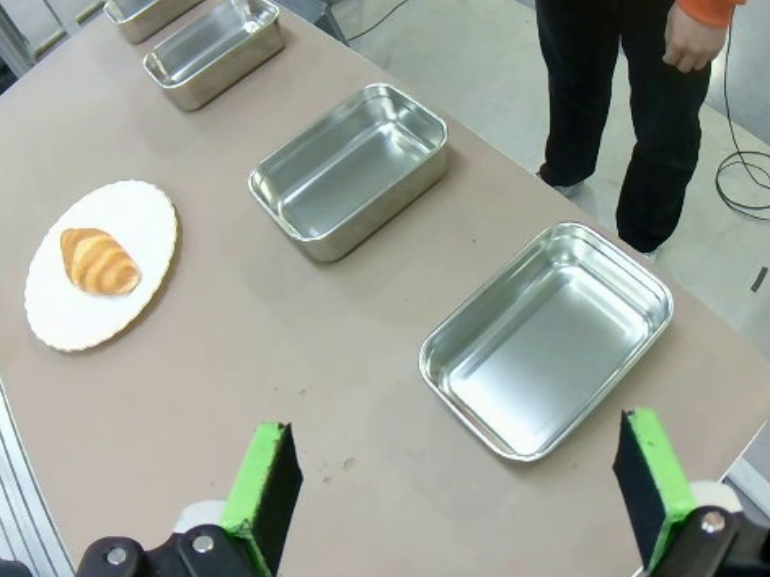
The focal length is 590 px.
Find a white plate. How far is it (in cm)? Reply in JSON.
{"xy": [72, 318], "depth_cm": 57.2}
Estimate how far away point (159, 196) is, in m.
0.63
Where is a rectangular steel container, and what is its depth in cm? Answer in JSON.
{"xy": [547, 338], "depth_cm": 48.3}
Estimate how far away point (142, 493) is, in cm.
46.9
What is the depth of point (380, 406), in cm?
47.6
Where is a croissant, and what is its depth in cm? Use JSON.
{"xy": [101, 269], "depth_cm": 56.2}
